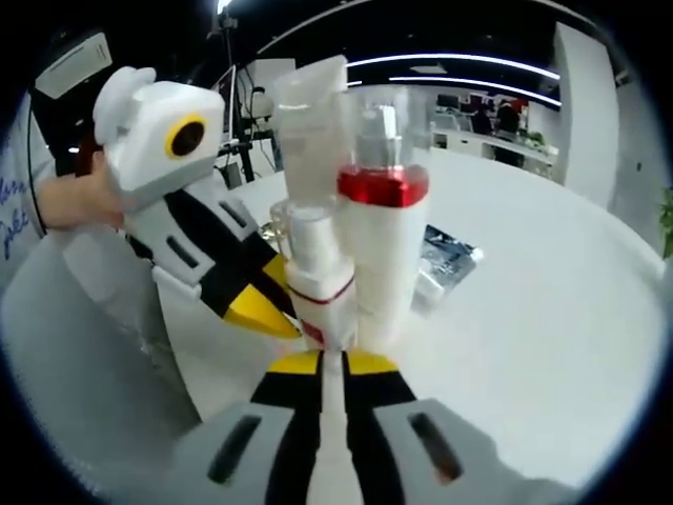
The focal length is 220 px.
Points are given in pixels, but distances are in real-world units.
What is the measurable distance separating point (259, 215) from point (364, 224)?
1.090 feet

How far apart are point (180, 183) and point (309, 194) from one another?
0.09 metres

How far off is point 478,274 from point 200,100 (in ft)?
0.94

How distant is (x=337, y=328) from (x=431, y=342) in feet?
0.30

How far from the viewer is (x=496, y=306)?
0.547 feet

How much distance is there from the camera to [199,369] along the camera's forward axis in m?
0.14

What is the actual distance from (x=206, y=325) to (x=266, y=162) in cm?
207.8

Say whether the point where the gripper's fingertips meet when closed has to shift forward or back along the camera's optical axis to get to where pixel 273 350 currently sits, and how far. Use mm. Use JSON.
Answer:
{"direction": "forward", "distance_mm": 33}

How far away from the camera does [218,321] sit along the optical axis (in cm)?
18.7

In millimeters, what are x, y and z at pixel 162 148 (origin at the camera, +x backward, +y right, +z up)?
(-77, -86, 51)

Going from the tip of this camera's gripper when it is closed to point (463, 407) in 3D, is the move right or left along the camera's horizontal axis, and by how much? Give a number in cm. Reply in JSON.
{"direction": "right", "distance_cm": 7.6}

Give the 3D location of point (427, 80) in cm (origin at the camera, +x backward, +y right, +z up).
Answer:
(-367.8, 218.4, 398.5)

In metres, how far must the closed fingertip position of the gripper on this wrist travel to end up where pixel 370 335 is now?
0.01

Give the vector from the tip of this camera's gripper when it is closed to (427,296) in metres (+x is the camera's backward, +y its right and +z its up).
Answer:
(-0.058, 0.074, 0.014)

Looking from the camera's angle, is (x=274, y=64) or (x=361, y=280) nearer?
(x=361, y=280)

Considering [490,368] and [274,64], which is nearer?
[490,368]

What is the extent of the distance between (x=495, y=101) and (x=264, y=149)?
4345 mm

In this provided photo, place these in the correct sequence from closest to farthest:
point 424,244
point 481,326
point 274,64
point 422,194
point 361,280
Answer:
point 422,194 → point 361,280 → point 481,326 → point 424,244 → point 274,64

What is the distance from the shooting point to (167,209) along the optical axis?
0.351ft

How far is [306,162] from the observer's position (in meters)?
0.11

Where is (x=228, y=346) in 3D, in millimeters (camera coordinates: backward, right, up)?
(-163, -91, -83)

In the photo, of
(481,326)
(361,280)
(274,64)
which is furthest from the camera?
(274,64)

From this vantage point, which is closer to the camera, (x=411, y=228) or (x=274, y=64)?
(x=411, y=228)

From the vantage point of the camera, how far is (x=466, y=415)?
9.7 cm

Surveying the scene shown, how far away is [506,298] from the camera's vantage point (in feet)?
0.56

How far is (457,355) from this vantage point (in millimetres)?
138

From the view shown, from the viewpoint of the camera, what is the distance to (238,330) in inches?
7.01
